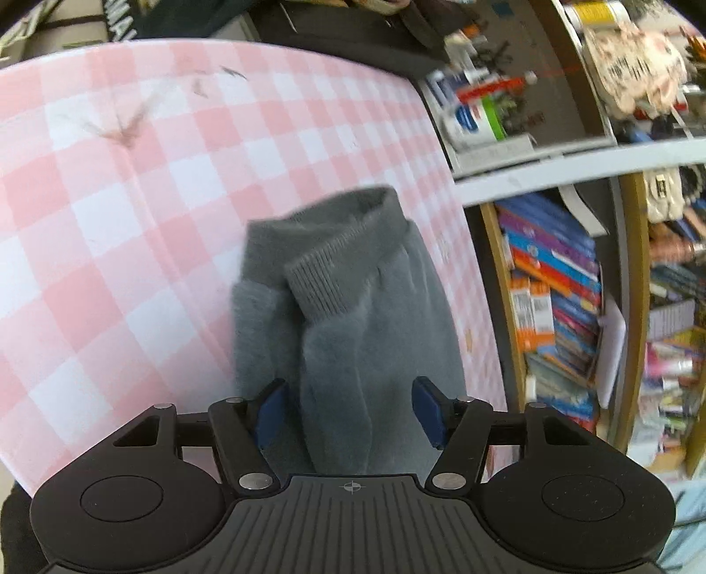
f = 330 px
Prompt: Give the 3D distance separating the surface at (156, 348) and the surface at (245, 53). (Unit: inches) Just the number.
Response: 7.6

Prompt: Distance of the surface at (403, 161) from the lens in inches? Just the number.
Response: 13.5

Prompt: How distant is the surface at (99, 125) from the surface at (576, 415) in inches? Just the number.
Response: 39.1

Prompt: I want to know how far the surface at (99, 125) is from the camera. (Unit: inches) Just the number.
Response: 3.7

Prompt: What is the distance between the camera and the surface at (156, 348) in inches? Just the number.
Response: 4.6

